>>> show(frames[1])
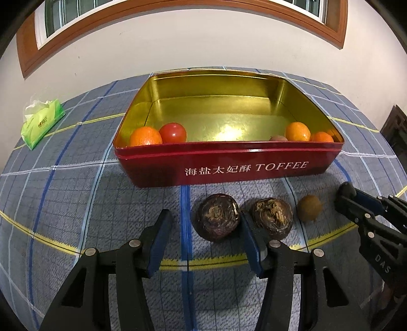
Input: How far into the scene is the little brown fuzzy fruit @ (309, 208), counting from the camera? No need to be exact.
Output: Around 11 cm.
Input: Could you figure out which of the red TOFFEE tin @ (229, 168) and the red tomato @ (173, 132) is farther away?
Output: The red tomato.
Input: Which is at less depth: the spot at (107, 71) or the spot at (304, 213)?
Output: The spot at (304, 213).
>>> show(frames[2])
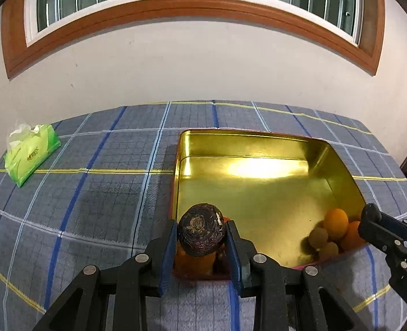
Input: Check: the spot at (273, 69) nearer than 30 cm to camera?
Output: No.
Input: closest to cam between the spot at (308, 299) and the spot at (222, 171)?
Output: The spot at (308, 299).
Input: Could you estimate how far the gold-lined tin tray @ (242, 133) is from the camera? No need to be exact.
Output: Around 23 cm.
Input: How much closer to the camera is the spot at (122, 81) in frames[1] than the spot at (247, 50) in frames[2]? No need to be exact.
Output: 9 cm.
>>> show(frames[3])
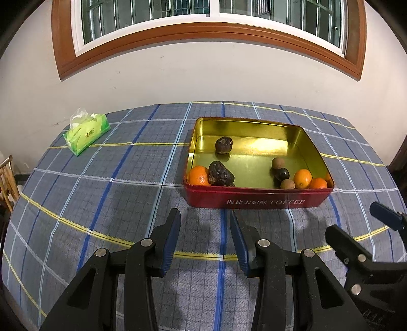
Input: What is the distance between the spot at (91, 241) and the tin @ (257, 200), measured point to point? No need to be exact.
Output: Around 26 cm.
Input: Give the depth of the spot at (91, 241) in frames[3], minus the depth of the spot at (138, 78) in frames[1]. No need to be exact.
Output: -16 cm.
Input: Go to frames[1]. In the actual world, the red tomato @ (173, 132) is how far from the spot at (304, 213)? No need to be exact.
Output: Around 15 cm.
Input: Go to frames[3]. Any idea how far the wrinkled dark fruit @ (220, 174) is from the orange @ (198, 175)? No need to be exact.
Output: Around 3 cm.
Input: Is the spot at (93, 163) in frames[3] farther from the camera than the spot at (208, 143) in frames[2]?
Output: Yes.
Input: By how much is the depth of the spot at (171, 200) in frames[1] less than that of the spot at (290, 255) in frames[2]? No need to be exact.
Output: 2 cm.
